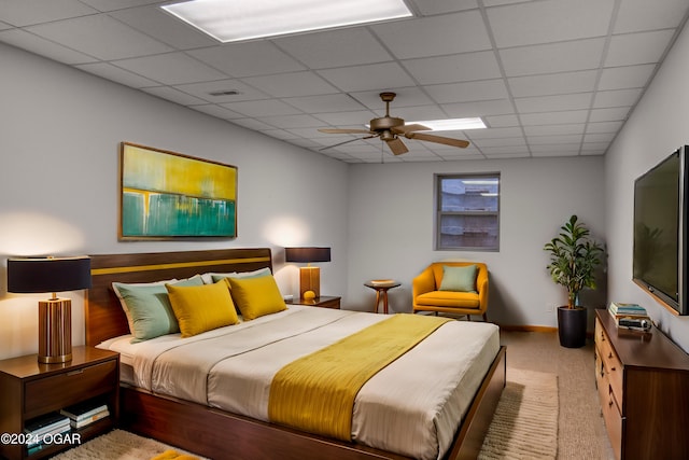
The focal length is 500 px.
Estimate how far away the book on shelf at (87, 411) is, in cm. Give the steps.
Endpoints: (67, 416), (106, 402)
True size ~ 26.8 cm
Size in the image = sqrt((106 - 67)**2 + (416 - 402)**2) = 41 px
Distance = focal length * true size / size in the image = 500 * 26.8 / 41 = 326.8 cm
